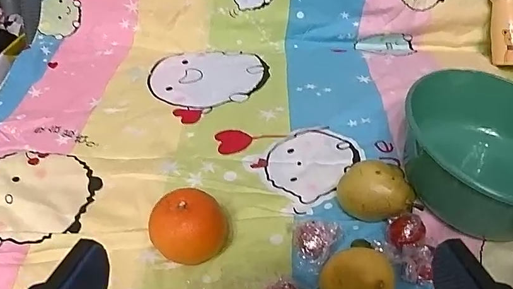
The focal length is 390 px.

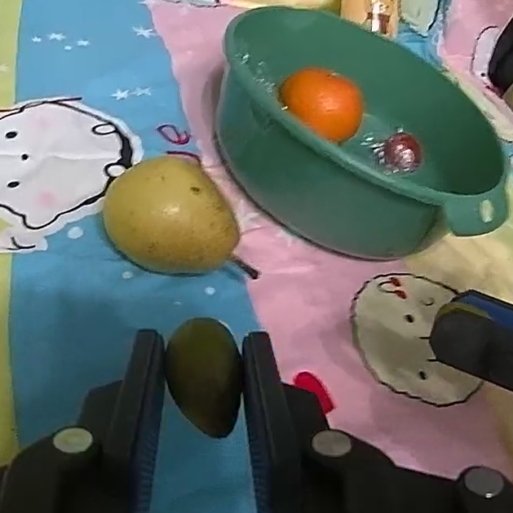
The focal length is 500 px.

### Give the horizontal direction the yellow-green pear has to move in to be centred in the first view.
left

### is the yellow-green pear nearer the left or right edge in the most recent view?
left

